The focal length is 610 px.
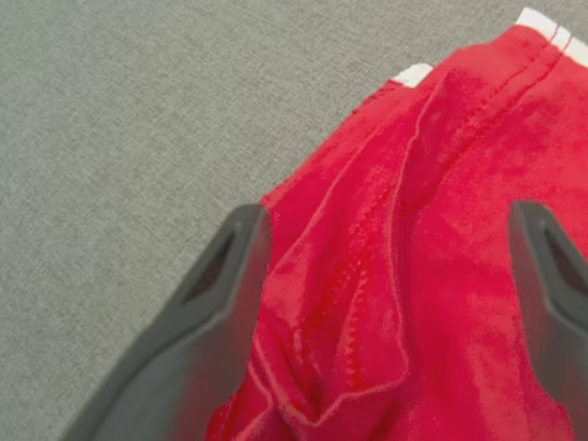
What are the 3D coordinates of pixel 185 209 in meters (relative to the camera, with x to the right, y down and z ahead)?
(-0.036, -0.004, 0.213)

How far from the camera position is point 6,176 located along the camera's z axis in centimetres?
25.7

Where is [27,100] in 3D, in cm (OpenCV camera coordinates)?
(-11.6, -5.3, 27.6)

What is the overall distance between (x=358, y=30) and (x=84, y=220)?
4.84 inches

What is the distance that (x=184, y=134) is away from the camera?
231 millimetres

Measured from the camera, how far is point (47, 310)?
21.7 centimetres

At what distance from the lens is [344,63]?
22.0 cm

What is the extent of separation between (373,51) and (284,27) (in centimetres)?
4.3

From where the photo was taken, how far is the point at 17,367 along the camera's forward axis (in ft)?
0.69

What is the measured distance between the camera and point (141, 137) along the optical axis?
0.784ft

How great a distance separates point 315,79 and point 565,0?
95 millimetres

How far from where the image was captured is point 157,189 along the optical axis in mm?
222

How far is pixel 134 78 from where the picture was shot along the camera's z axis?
25.9 centimetres

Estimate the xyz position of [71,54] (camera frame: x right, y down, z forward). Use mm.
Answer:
(-101, -76, 283)

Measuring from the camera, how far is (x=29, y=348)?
213mm

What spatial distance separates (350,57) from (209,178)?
0.07 metres
